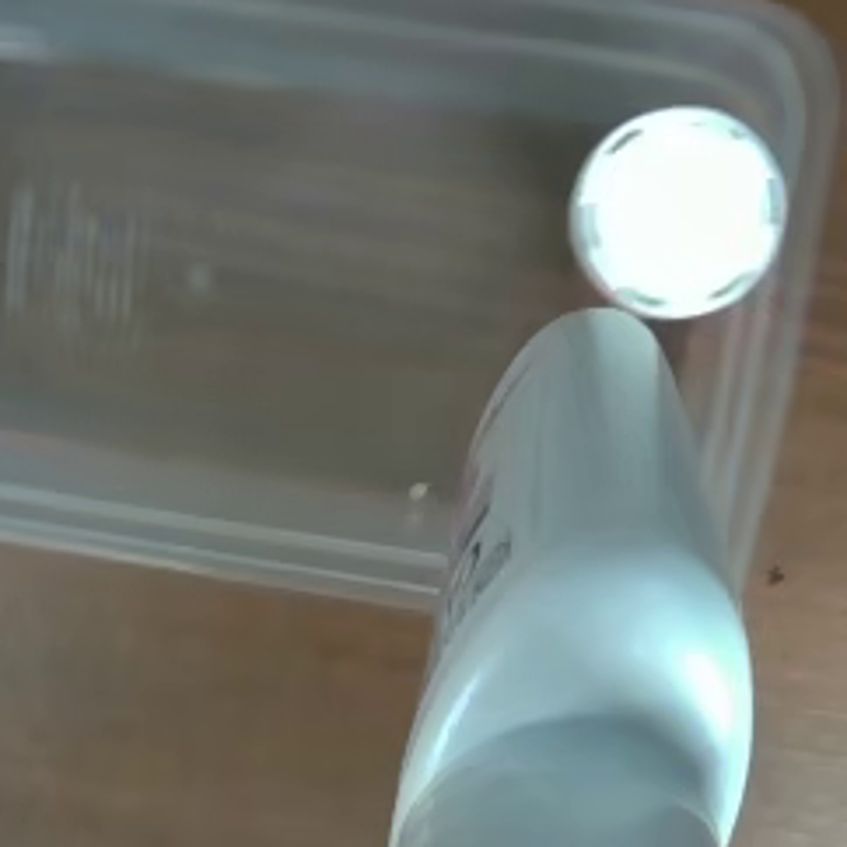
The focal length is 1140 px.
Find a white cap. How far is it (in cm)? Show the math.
Pixel: (680, 190)
Opposite edges: (601, 289), (754, 136)
Size in the image = sqrt((754 - 601)**2 + (289 - 136)**2) = 216 px
Actual size ~ 3.6 cm
Depth = focal length * actual size / size in the image = 1140 * 3.6 / 216 = 19.0 cm
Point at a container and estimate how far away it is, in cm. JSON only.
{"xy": [19, 236], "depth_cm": 34.7}
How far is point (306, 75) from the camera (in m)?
0.333
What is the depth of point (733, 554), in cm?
34.5
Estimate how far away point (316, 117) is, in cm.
33.4
